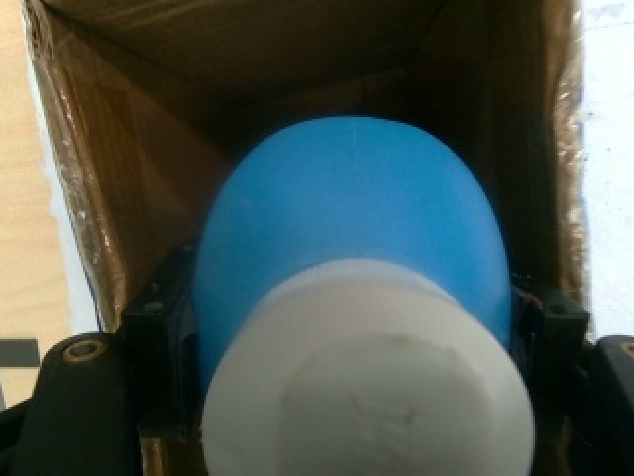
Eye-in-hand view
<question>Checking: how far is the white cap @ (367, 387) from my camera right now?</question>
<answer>roughly 2.0 inches</answer>
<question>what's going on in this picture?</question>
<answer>a black gripper has a blue bottle with a white cap between its jaws, over an open cardboard box.</answer>
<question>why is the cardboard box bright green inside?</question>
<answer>it isn't green, the inside of the box is brown.</answer>
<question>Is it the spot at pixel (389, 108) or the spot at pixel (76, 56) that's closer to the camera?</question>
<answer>the spot at pixel (76, 56)</answer>
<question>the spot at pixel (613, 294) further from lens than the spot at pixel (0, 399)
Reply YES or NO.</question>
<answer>NO</answer>
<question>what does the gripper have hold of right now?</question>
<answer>a blue bottle with a white cap</answer>
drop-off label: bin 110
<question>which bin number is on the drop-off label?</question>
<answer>the label says bin 110.</answer>
